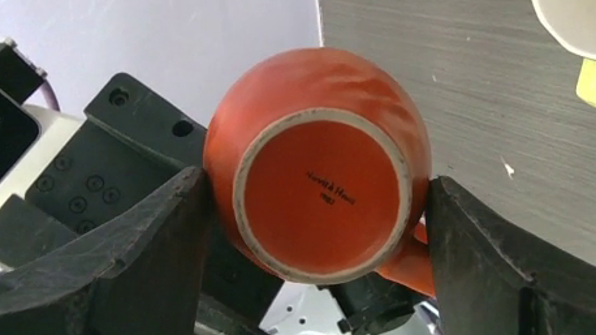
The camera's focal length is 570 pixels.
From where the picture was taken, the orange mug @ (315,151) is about 12 centimetres away.
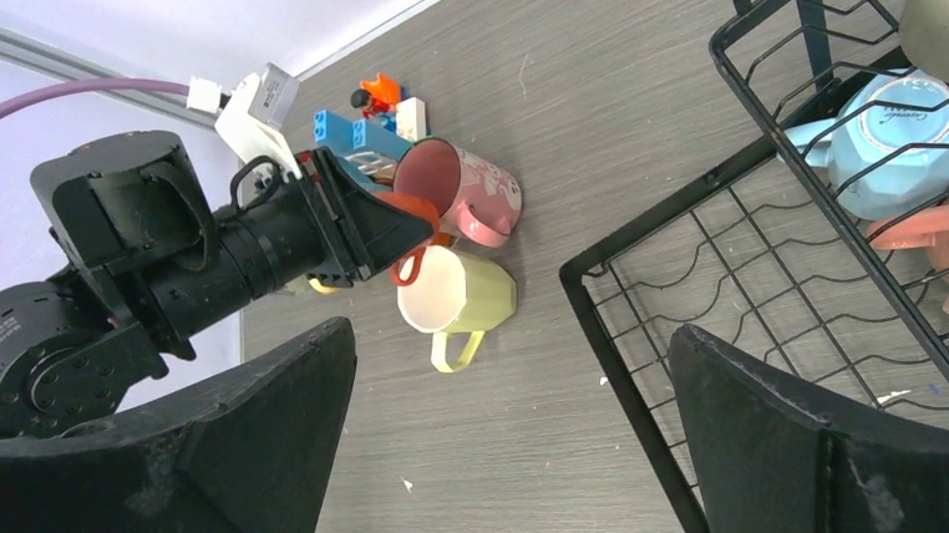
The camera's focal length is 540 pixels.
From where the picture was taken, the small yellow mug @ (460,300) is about 49 centimetres away.
